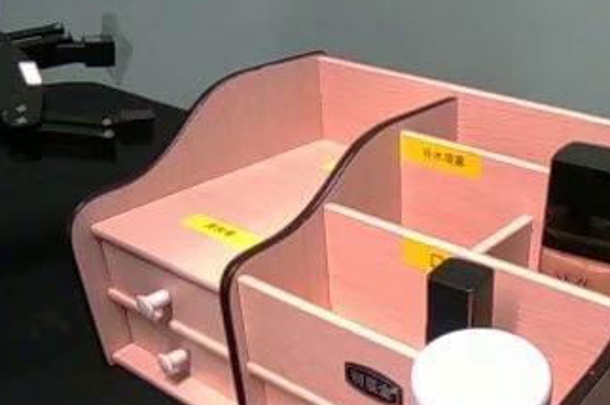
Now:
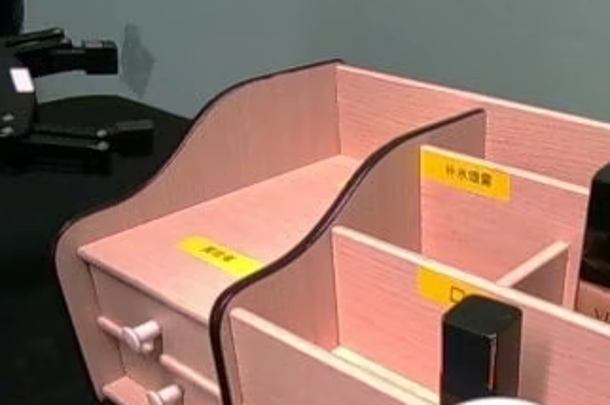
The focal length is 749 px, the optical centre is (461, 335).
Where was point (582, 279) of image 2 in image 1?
[544, 246]
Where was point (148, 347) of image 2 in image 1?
[158, 314]
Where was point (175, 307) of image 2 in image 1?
[185, 276]
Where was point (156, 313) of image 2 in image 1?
[166, 282]
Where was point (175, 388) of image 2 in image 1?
[182, 352]
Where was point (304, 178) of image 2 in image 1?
[292, 161]
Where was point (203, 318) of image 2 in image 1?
[213, 285]
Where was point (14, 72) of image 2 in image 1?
[23, 66]
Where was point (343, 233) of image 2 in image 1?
[334, 209]
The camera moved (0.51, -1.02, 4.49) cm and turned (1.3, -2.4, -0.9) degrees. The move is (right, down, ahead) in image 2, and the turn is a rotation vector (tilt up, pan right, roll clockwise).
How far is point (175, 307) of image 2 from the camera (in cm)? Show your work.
Match in image 1: (185, 276)
Lens distortion: small
With the camera's turn undone = (185, 276) rotated by (-1.3, 2.4, 0.9) degrees = (221, 290)
Parallax in x = 221 - 175 = 46 px
Pixels from centre = 221 - 461 = -240 px
Depth = (focal length * move right - pixels from centre * move ahead) / parallax = (749 * 0.51 - (-240) * 4.49) / 46 = (381.99 - (-1077.6)) / 46 = 1459.59 / 46 = 31.7 cm
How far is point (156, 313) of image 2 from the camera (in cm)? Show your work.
Match in image 1: (166, 282)
Lens distortion: small
With the camera's turn undone = (166, 282) rotated by (-1.3, 2.4, 0.9) degrees = (203, 295)
Parallax in x = 203 - 156 = 47 px
Pixels from centre = 203 - 461 = -258 px
Depth = (focal length * move right - pixels from centre * move ahead) / parallax = (749 * 0.51 - (-258) * 4.49) / 47 = (381.99 - (-1158.42)) / 47 = 1540.41 / 47 = 32.8 cm
